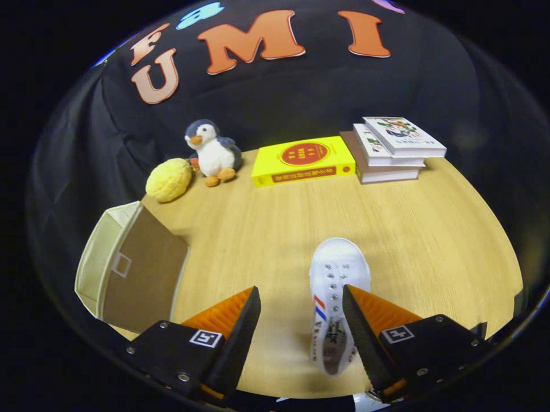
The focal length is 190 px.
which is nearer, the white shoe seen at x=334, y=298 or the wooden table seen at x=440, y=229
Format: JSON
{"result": "white shoe"}
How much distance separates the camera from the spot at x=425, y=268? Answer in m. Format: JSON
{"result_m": 0.217}
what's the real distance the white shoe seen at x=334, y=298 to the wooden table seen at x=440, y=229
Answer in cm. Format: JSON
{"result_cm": 26.2}
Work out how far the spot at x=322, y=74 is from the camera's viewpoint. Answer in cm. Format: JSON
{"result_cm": 48.1}
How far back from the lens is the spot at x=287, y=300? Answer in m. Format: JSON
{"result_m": 0.259}
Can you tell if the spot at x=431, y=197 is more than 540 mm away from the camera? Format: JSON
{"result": false}
